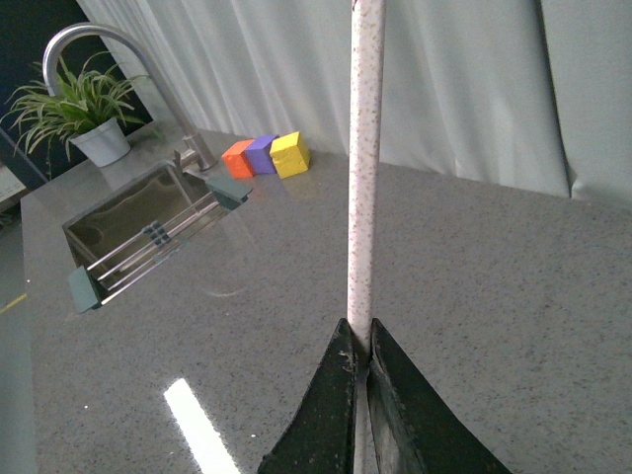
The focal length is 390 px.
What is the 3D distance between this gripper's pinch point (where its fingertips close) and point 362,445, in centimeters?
3.2

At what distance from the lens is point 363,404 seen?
9.2cm

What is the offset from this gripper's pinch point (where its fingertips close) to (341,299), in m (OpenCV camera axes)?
(0.022, 0.047, 0.374)

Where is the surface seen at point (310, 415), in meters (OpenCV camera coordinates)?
(-0.001, 0.029, 0.066)

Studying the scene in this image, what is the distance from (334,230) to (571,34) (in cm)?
36.1

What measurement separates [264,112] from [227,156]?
0.522 ft

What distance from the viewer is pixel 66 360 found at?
0.594m

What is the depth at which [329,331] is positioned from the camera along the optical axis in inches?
17.36

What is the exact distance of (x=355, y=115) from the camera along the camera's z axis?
79mm

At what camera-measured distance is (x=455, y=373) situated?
1.140 feet

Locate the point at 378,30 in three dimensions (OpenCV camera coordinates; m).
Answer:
(0.012, -0.040, 0.074)

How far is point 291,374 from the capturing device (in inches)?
16.24

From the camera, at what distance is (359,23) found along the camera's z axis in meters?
0.074

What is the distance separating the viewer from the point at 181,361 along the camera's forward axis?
0.494 meters

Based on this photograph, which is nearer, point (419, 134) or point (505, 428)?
point (505, 428)

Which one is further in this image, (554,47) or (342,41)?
(342,41)

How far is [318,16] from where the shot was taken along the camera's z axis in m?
0.601

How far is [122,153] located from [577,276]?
62.53 inches

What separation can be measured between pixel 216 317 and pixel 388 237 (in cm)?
25.8

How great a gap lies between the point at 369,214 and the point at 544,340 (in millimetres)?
330

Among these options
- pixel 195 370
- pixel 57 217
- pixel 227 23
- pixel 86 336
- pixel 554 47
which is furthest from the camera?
pixel 57 217

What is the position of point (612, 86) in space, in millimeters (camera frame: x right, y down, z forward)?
(261, -137, 343)

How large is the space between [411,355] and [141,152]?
55.25 inches

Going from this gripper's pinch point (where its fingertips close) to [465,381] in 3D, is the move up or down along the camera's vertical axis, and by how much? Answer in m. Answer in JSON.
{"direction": "down", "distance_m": 0.099}

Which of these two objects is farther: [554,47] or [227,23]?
[227,23]

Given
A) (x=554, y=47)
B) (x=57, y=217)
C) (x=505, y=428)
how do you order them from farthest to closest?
(x=57, y=217) > (x=554, y=47) > (x=505, y=428)

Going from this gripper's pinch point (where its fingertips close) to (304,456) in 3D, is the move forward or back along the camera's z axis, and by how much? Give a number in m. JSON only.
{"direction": "back", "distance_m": 0.042}
